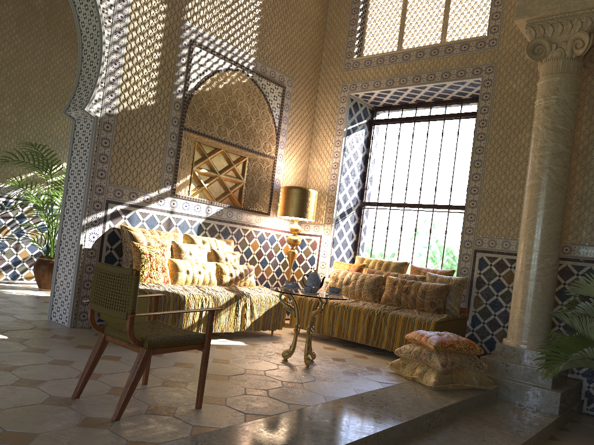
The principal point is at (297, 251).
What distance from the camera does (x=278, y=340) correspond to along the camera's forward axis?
8.58 metres

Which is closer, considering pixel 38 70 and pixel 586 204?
pixel 586 204

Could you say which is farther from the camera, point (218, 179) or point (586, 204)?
point (218, 179)

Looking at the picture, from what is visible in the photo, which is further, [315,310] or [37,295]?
[37,295]

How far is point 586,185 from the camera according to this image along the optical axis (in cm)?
789

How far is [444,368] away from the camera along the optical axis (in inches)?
254

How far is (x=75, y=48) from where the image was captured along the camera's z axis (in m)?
12.2

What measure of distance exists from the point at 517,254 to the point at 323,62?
6194 mm

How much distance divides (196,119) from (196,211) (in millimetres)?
1594

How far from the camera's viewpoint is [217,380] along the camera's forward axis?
5.65m

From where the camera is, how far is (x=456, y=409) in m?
6.03

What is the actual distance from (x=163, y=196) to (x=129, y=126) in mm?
1234

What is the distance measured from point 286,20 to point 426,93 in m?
3.18

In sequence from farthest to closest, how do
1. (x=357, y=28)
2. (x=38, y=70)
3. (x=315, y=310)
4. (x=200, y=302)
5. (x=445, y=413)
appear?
(x=38, y=70)
(x=357, y=28)
(x=200, y=302)
(x=315, y=310)
(x=445, y=413)

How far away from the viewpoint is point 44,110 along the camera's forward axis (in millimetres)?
11831

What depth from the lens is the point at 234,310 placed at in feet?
26.7

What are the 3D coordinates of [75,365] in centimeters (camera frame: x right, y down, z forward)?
(-238, 123, 551)

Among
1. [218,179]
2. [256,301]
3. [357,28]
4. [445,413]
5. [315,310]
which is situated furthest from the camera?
[357,28]

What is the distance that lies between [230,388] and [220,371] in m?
0.69

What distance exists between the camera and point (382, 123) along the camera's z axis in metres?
11.4

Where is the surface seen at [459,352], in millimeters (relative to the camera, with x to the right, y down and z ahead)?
(2131, 1334, 6750)

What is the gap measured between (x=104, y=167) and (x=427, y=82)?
238 inches

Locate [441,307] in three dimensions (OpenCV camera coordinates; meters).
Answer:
(2.37, 0.93, 8.45)
